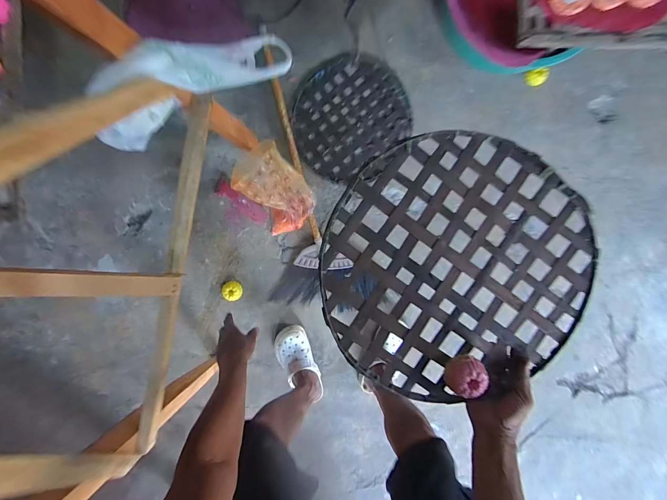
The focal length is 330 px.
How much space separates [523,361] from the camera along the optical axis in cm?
49.2

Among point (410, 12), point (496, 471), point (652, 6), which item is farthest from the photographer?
point (410, 12)

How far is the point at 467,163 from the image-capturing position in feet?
1.561

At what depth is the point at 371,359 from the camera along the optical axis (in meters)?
0.482

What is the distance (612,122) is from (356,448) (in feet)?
4.099

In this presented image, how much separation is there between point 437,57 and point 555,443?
1.252 metres

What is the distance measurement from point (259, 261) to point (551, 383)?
1011 mm

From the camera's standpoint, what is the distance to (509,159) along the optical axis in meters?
0.475

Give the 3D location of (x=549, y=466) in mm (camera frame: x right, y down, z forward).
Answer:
(700, 700, 1039)

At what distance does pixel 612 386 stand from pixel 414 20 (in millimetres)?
1278

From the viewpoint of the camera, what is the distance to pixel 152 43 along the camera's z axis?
1.314 feet

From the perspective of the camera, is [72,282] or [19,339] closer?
[72,282]

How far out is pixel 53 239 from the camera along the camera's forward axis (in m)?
0.960

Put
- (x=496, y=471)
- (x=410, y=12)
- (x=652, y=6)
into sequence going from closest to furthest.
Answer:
(x=496, y=471)
(x=652, y=6)
(x=410, y=12)

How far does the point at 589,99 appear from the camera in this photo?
38.57 inches

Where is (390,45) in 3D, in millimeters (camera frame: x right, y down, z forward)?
(168, -600, 955)

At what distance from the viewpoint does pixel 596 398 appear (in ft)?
3.321

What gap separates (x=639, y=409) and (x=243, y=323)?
126.1cm

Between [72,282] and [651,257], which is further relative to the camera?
[651,257]

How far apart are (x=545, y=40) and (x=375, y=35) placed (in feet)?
1.411

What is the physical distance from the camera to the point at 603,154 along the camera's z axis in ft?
3.245

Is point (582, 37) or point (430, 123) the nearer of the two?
point (582, 37)

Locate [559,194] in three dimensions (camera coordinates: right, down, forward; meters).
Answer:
(0.332, -0.082, 0.474)
